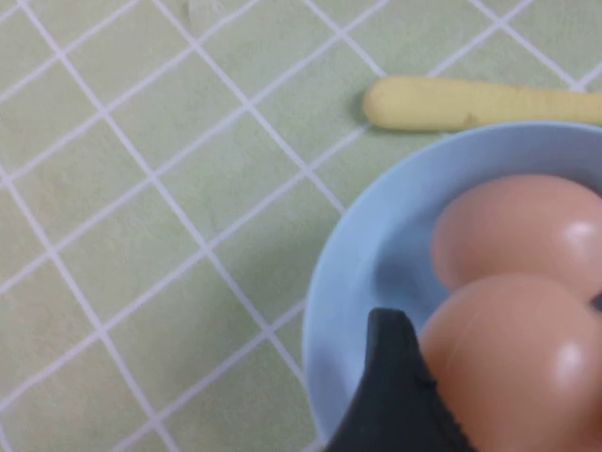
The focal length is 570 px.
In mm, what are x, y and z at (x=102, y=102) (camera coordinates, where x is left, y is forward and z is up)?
(88, 253, 57)

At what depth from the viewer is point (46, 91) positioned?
0.858 ft

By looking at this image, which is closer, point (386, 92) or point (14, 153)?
point (386, 92)

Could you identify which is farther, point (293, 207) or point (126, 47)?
point (126, 47)

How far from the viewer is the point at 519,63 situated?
22.4cm

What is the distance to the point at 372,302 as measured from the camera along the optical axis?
185 millimetres

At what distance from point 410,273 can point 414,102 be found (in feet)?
0.21

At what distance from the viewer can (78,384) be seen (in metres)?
0.21

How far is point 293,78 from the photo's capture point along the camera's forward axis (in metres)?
0.24

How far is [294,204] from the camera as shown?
22.0 centimetres

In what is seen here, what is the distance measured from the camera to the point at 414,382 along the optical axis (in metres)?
0.08

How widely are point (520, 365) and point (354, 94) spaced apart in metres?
0.15

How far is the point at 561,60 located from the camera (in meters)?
0.22

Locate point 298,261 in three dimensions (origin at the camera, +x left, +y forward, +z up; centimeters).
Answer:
(0.2, 21.1, -1.1)

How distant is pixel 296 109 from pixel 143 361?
0.378 feet

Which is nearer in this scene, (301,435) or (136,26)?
(301,435)

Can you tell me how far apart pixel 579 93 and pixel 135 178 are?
0.17 m
